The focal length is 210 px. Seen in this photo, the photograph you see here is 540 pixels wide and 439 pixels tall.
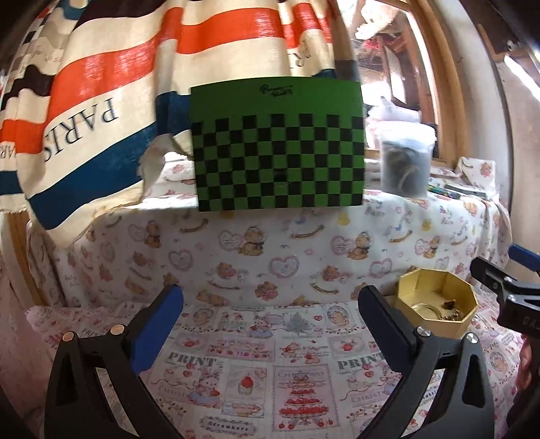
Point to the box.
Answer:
(464, 319)

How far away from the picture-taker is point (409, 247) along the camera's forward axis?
0.24 metres

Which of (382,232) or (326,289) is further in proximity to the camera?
(326,289)

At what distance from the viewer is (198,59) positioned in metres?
0.23

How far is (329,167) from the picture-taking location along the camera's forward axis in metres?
0.19

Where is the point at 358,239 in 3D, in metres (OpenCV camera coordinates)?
(0.109, 0.017, 0.235)

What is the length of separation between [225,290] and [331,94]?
0.26 m

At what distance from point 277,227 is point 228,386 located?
0.576 feet

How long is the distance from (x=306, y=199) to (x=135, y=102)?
0.26 metres

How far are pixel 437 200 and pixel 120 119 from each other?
44.9cm

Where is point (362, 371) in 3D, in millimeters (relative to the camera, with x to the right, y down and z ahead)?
(92, 143, 150)

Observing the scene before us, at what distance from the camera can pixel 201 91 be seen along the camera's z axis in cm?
16.4

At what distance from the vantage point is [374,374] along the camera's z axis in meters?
0.14

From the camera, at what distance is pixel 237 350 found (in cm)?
19.0

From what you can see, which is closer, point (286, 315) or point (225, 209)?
point (225, 209)

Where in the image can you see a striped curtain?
(84, 101)

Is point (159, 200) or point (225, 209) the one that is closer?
point (225, 209)

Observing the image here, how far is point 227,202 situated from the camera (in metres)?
0.20

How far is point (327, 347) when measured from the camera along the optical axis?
190 mm
